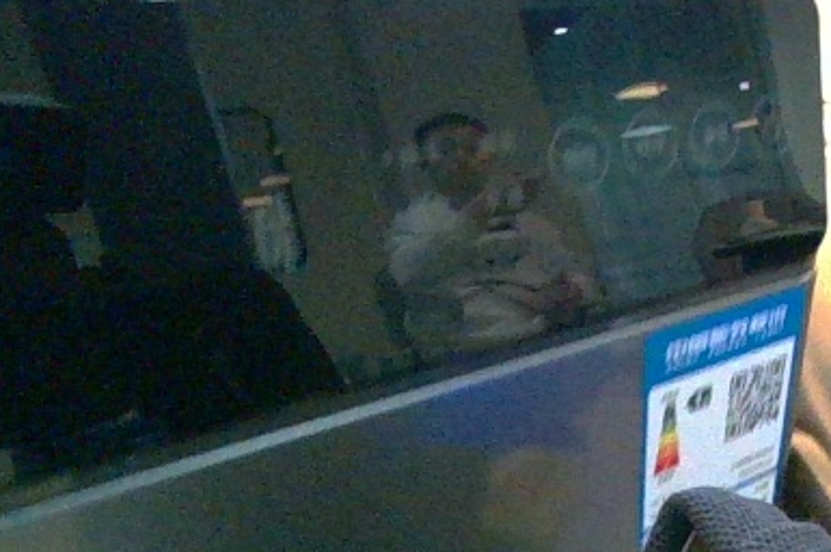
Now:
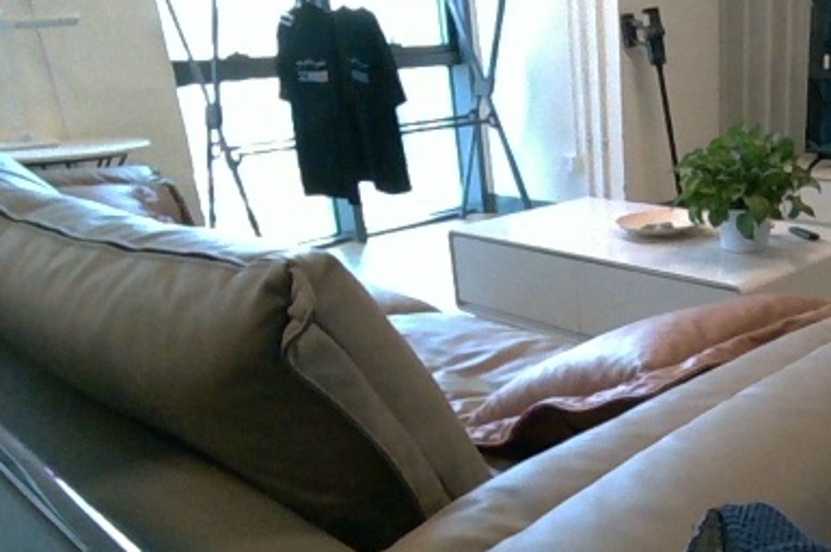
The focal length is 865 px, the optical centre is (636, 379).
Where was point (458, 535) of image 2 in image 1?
hidden
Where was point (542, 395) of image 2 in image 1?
hidden
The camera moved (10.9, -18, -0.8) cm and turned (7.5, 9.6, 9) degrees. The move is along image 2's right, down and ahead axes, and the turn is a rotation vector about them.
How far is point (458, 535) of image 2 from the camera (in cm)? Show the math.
In image 1: hidden, so can't triangulate
Depth by eye ≈ 59.9 cm
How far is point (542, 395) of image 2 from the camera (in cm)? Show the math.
In image 1: hidden, so can't triangulate
Depth by eye ≈ 115.8 cm
